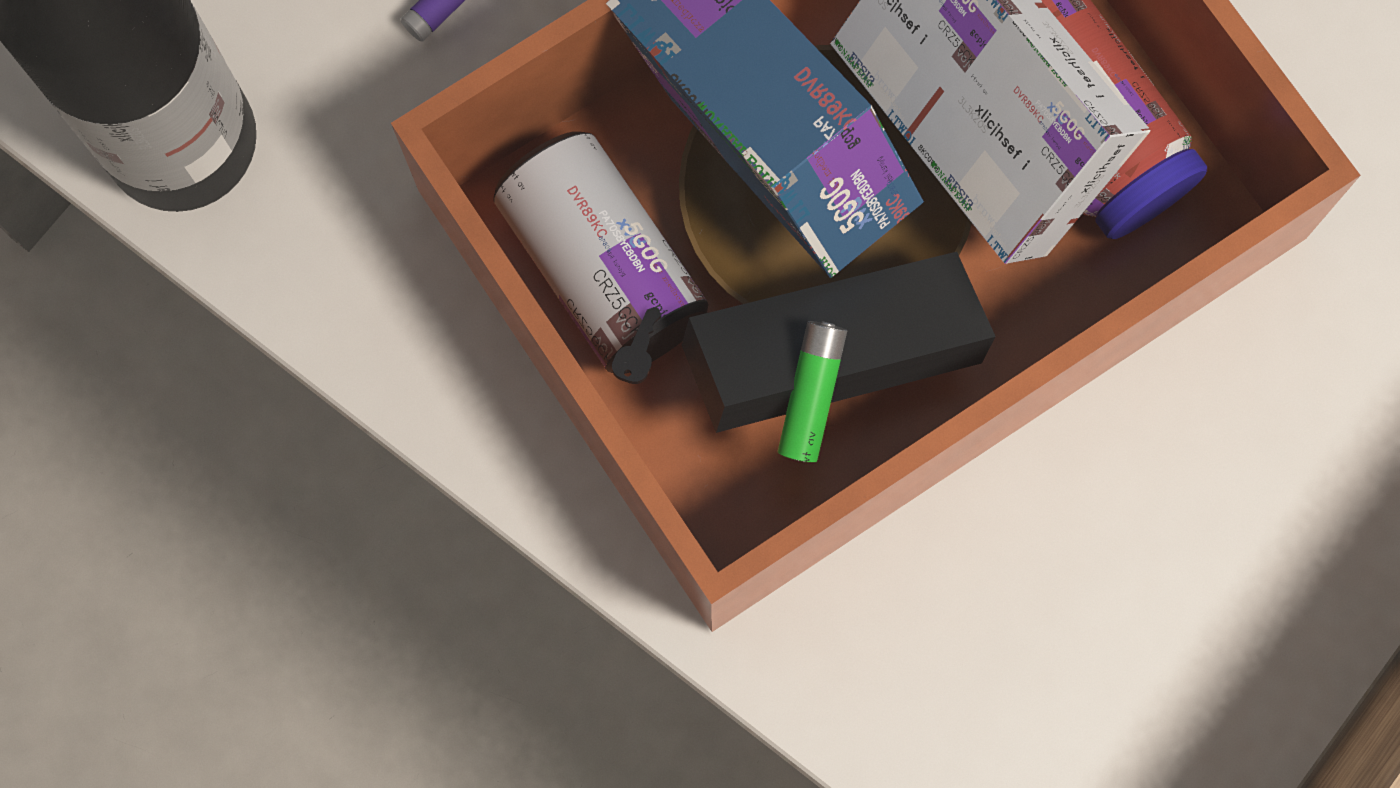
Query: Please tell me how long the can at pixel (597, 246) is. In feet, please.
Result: 0.4 feet
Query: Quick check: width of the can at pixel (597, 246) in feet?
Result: 0.2 feet
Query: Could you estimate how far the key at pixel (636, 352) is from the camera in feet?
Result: 4.2 feet
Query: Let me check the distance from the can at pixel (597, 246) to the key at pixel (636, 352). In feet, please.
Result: 0.2 feet
